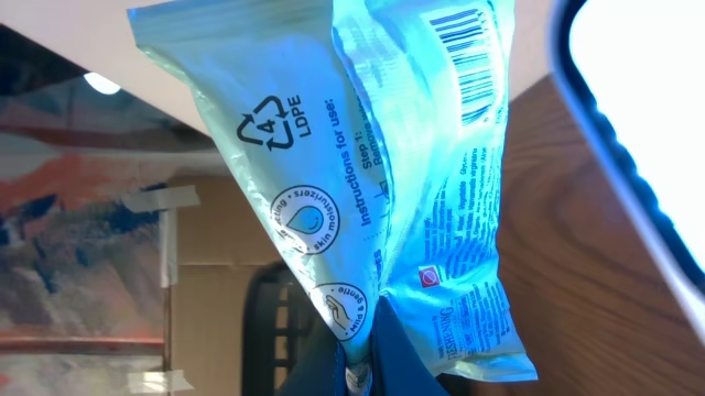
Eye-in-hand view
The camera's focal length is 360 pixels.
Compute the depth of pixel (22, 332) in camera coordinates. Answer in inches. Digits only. 34.4
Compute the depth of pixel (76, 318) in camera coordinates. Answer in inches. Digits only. 34.5
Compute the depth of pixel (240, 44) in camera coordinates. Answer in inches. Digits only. 3.0
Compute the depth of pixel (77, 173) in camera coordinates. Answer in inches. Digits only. 35.3
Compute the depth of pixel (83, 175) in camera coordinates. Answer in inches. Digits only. 35.2
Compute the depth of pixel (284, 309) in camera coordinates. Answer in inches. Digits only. 17.5
